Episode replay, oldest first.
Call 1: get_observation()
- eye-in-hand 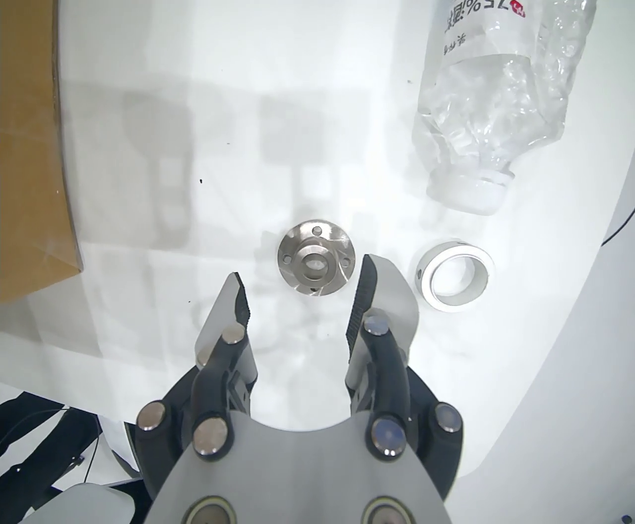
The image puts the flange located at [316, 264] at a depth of 17.8 cm.
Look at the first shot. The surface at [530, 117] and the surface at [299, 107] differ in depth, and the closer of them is the surface at [530, 117].
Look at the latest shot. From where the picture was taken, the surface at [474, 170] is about 11.8 cm away.
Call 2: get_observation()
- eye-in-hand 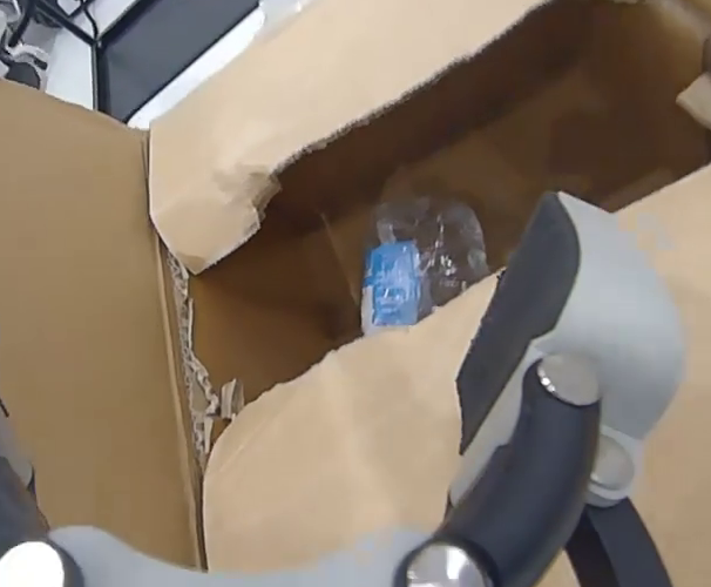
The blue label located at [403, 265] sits 31.4 cm from the camera.
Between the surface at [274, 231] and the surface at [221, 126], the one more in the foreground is the surface at [221, 126].
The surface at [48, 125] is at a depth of 25.1 cm.
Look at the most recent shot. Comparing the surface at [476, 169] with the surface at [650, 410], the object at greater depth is the surface at [476, 169].
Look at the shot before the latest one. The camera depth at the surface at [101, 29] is 14.6 cm.
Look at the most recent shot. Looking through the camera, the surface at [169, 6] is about 96.7 cm away.
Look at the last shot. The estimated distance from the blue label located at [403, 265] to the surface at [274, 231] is 10.1 cm.
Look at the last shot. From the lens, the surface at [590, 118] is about 34.4 cm away.
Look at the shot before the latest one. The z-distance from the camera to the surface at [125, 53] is 15.1 cm.
